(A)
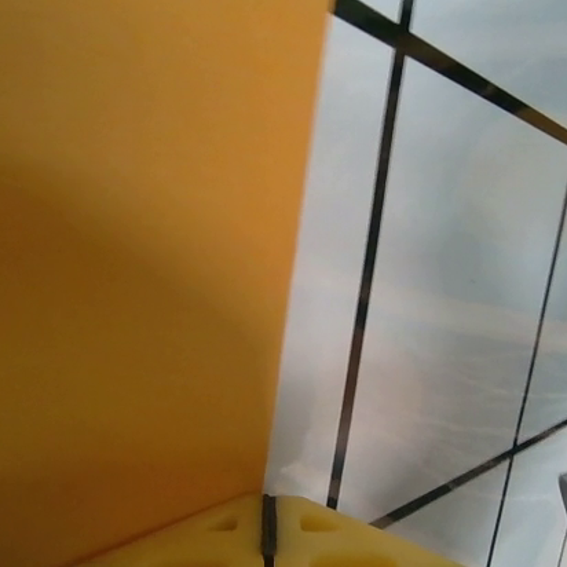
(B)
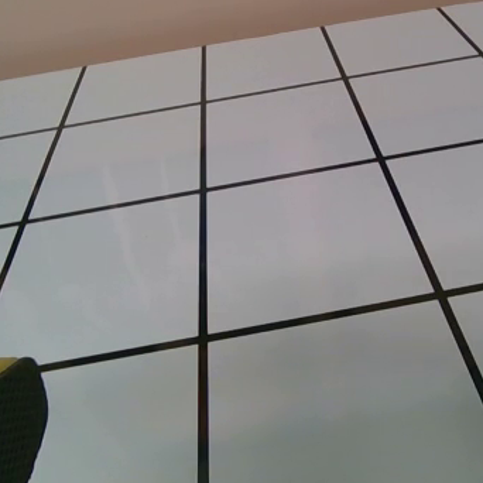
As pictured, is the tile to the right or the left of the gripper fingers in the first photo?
right

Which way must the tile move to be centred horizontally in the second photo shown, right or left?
left

